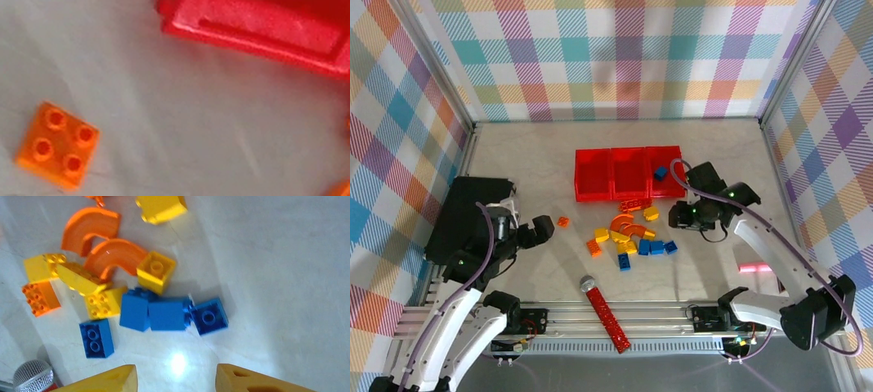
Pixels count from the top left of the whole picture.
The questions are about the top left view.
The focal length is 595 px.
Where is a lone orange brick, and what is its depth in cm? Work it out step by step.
Position in the image: (58, 145)
Edges: (27, 131), (89, 162)
Size in pixels = sqrt((89 - 27)^2 + (162 - 131)^2) = 69 px
True size: about 3.2 cm
Depth = focal length * true size / size in pixels = 595 * 3.2 / 69 = 27.6 cm
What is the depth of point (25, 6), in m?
0.295
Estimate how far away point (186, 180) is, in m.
0.309
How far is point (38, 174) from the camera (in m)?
0.272
